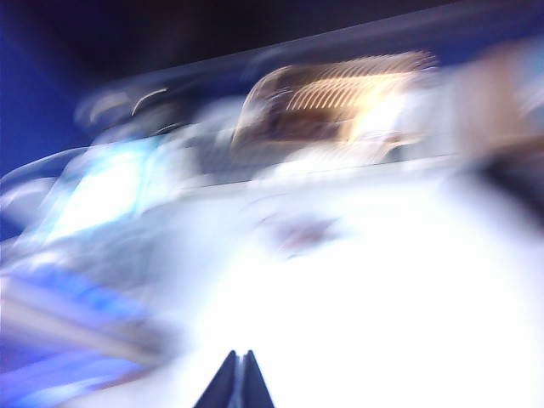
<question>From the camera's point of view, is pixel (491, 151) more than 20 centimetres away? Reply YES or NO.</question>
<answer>YES</answer>
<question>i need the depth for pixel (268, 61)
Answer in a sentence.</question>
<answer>Pixel (268, 61) sits about 53.0 centimetres away.</answer>
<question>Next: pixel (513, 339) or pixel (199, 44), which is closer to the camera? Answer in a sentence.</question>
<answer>That would be pixel (513, 339).</answer>
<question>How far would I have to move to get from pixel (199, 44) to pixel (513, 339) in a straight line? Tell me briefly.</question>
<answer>Somewhere around 49.4 centimetres.</answer>
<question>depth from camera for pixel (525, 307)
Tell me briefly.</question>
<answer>About 37.2 centimetres from the camera.</answer>
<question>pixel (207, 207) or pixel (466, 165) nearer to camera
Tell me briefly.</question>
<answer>Looks like pixel (466, 165).</answer>
